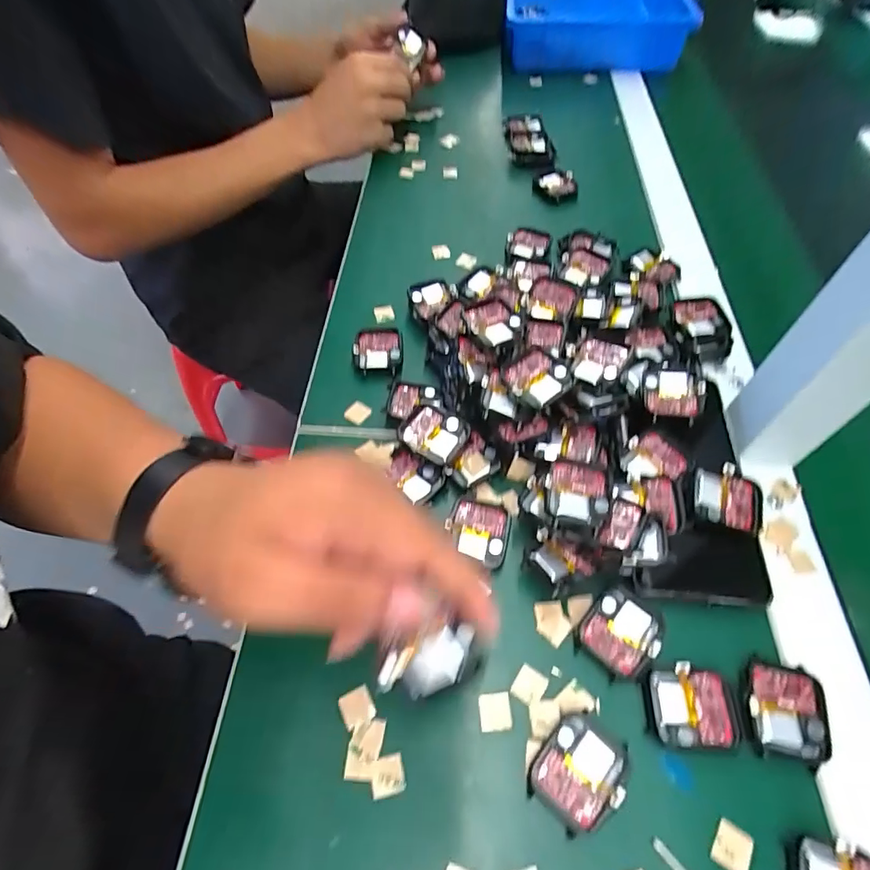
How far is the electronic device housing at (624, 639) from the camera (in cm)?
27.3
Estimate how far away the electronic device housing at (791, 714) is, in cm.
24.9
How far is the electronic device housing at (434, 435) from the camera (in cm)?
33.7
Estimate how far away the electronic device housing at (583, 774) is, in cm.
23.9
